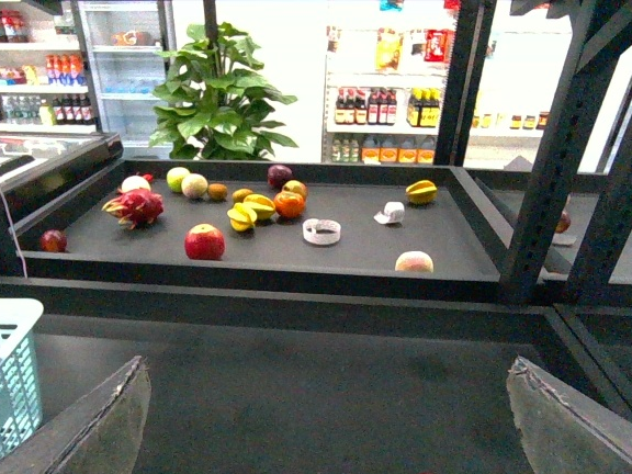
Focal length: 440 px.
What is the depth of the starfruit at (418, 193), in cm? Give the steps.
Actual size ≈ 8.8 cm
Endpoints: (408, 199), (434, 186)
Apparent size = √((434 − 408)² + (199 − 186)²) = 29 px
Depth = focal length × actual size ÷ apparent size = 440 × 8.8 ÷ 29 = 133.5 cm
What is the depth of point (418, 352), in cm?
75.4
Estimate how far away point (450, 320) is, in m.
0.771
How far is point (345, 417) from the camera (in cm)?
64.0
